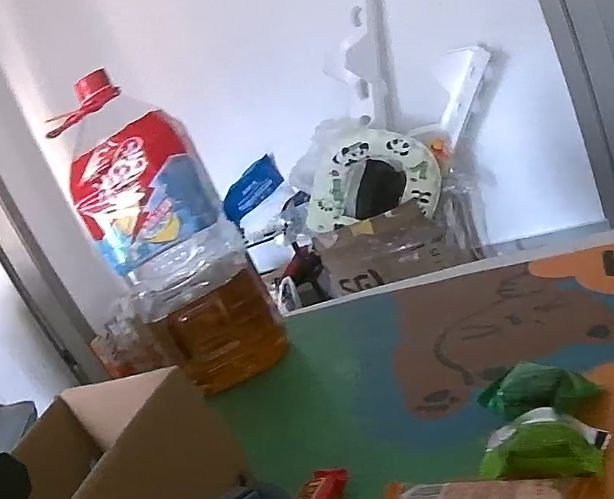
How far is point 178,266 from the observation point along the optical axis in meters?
0.475

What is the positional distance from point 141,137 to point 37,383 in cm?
293.2

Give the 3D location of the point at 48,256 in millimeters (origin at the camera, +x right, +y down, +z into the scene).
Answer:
(-1308, -14, 2748)

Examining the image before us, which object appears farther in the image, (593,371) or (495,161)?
(495,161)

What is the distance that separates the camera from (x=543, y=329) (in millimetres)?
365

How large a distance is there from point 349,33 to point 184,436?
173.5 centimetres

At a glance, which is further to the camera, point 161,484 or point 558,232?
point 558,232

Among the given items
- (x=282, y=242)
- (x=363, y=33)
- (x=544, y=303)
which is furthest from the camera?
(x=282, y=242)

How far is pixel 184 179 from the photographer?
0.460 meters

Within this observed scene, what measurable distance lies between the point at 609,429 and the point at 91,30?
245.6 centimetres

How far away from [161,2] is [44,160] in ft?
3.531

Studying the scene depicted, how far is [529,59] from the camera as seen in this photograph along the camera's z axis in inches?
64.86

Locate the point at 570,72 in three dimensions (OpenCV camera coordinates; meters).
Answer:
(0.765, -0.572, 1.607)

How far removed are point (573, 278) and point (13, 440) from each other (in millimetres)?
1520

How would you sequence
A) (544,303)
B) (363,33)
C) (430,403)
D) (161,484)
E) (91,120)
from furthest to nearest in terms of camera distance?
1. (363,33)
2. (91,120)
3. (544,303)
4. (430,403)
5. (161,484)

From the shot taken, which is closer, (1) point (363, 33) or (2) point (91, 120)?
(2) point (91, 120)

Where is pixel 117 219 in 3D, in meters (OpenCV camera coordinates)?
(-0.156, -0.029, 0.462)

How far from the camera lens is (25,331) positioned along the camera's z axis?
9.256ft

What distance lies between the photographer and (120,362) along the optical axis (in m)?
2.729

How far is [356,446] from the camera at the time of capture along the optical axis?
353 millimetres

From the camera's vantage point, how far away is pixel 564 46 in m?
1.583

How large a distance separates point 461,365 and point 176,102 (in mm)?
2053

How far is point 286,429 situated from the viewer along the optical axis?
0.410 metres
